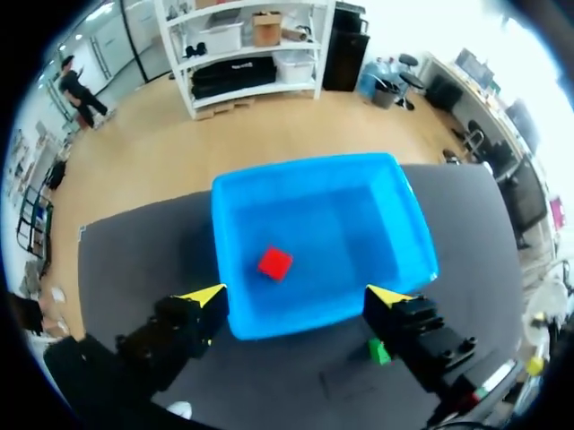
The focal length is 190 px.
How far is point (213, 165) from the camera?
116.1 cm

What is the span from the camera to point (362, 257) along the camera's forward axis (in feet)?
0.783

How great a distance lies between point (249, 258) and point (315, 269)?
0.273ft

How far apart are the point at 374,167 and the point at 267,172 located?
14.1 cm

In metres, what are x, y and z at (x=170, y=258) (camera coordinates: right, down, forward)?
(-0.180, 0.057, 0.225)

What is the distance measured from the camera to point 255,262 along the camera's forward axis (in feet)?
0.750

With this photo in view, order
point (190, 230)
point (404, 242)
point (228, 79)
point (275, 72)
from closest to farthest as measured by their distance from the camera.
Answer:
point (404, 242) < point (190, 230) < point (228, 79) < point (275, 72)

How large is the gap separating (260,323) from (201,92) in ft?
5.466

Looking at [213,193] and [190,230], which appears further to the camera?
[190,230]

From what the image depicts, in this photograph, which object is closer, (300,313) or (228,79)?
(300,313)

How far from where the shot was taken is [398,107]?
5.182 ft

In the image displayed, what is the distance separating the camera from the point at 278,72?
1261 millimetres

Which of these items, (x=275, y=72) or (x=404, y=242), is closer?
(x=404, y=242)

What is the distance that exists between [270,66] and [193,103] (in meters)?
0.722

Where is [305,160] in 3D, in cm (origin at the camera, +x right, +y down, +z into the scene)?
(1.1, -6.5, 20.3)

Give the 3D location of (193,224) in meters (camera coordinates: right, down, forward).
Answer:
(-0.148, 0.008, 0.246)

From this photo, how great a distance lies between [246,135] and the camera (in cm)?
126.4

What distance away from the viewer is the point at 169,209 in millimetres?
252

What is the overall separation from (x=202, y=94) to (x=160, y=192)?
2.825 feet

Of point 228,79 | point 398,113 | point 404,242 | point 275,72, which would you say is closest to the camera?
point 404,242

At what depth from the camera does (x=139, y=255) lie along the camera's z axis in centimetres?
22.1

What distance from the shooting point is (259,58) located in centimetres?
120.6

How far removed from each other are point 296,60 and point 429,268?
1.702 meters
